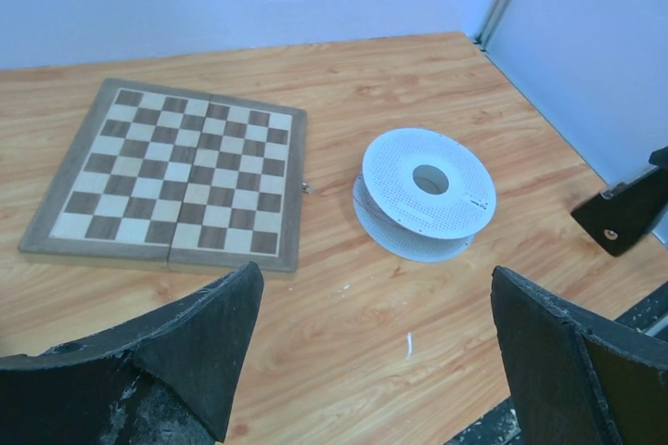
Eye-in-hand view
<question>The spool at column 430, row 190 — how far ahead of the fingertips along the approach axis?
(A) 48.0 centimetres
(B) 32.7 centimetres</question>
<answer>(B)</answer>
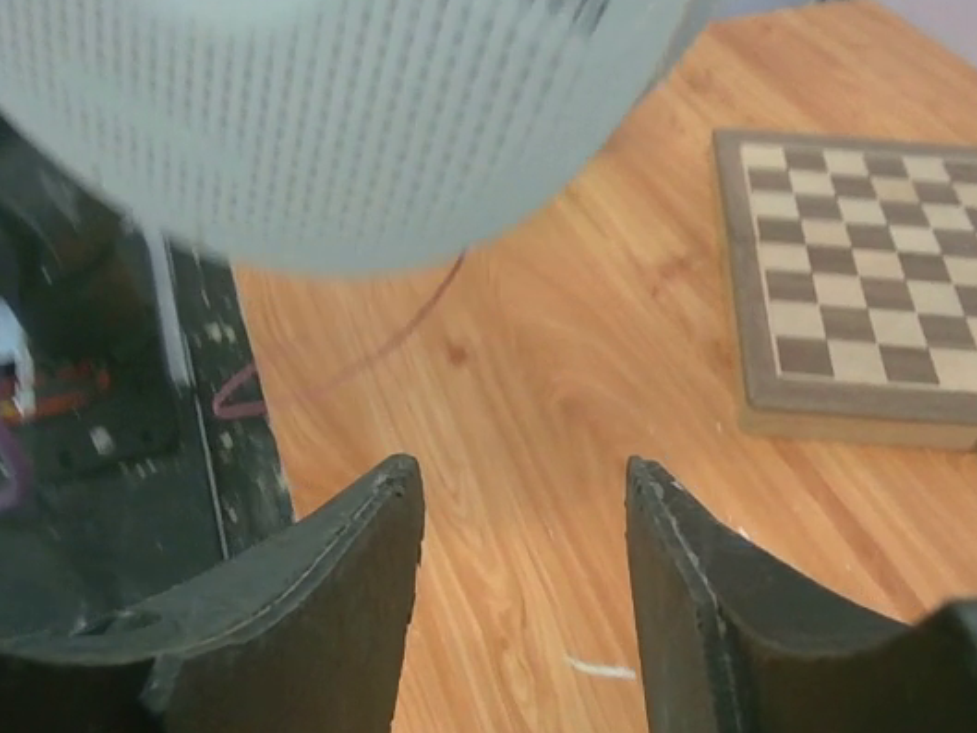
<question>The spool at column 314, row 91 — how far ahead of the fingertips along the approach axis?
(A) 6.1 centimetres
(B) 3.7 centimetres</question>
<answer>(A)</answer>
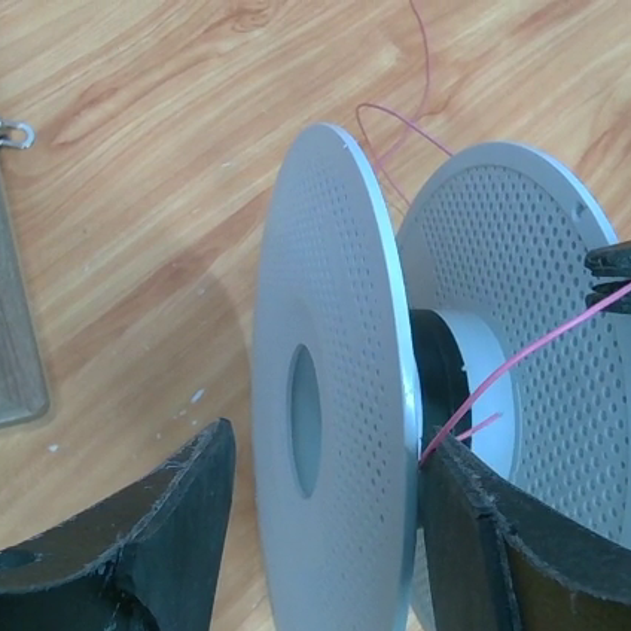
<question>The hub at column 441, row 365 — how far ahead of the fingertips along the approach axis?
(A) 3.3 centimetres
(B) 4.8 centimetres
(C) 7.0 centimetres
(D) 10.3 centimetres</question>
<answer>(B)</answer>
